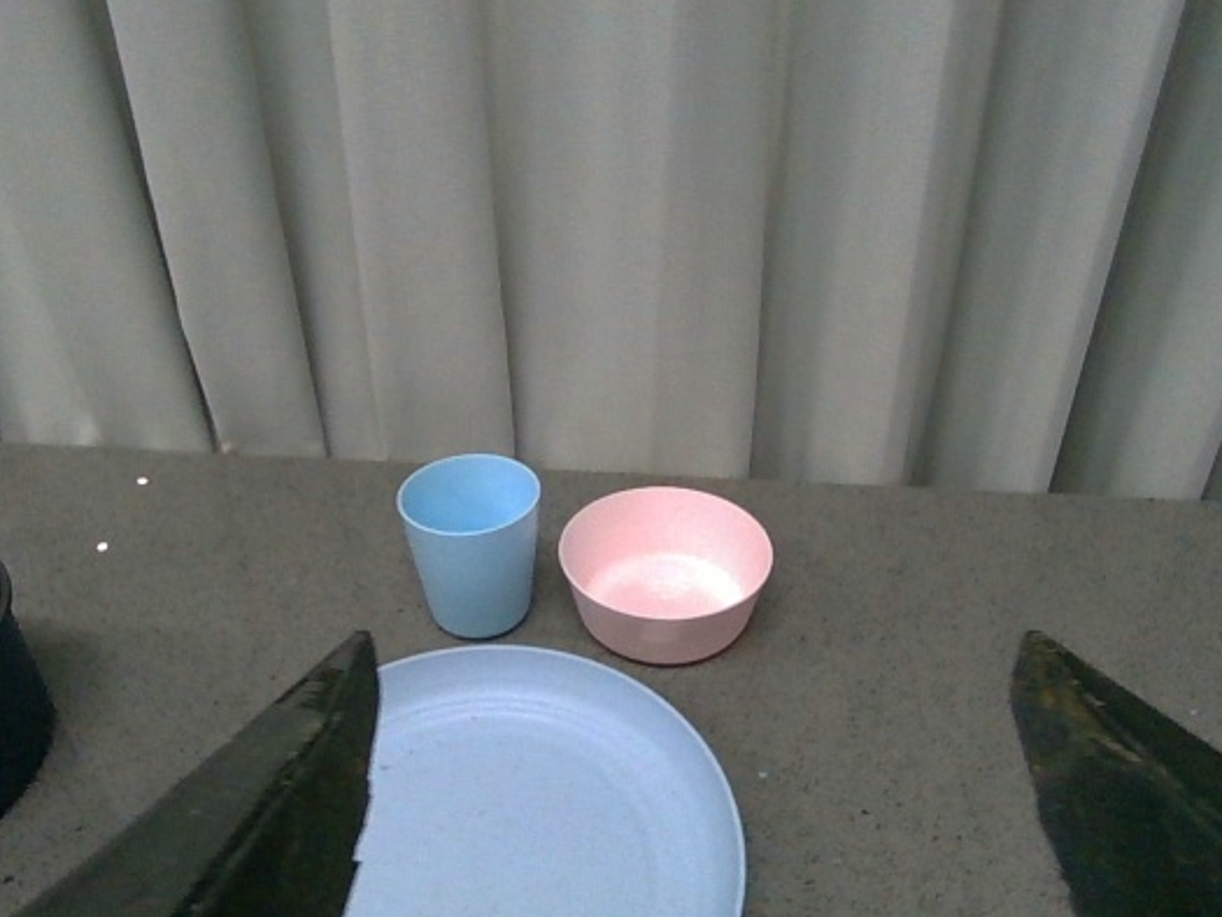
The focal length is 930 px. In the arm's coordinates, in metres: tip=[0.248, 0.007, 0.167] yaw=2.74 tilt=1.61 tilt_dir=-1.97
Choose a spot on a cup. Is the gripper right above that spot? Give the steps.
Cup: at (469, 506)
Going straight down, the gripper lands: below the image
Offset right in the image ≈ -0.094 m
Offset up in the image ≈ 0.385 m
Image right, in the arm's axes = (cos(yaw), sin(yaw)) = (cos(2.74), sin(2.74)) = (-0.920, 0.391)
Image up, in the arm's axes = (-sin(yaw), cos(yaw)) = (-0.391, -0.920)
Move = offset right · image right + offset up · image up = -0.094 · (-0.920, 0.391) + 0.385 · (-0.391, -0.920) = (-0.064, -0.391) m
Target = tip + move = (0.248, 0.007) + (-0.064, -0.391) = (0.184, -0.384) m
Distance to move = √((-0.064)² + (-0.391)²) = 0.396 m
Lined up (within 0.02 m)? 0.396 ≥ 0.02, so no
